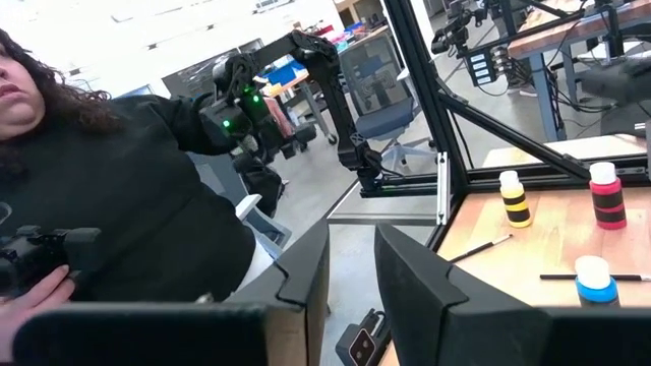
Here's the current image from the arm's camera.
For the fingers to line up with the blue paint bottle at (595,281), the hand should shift 0.267m to the right.
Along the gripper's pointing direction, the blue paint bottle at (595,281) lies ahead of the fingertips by 0.182m.
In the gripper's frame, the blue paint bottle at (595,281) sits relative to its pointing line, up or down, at 0.158m down.
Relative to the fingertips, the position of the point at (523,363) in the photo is lower.
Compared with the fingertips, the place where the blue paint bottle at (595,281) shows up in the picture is lower.
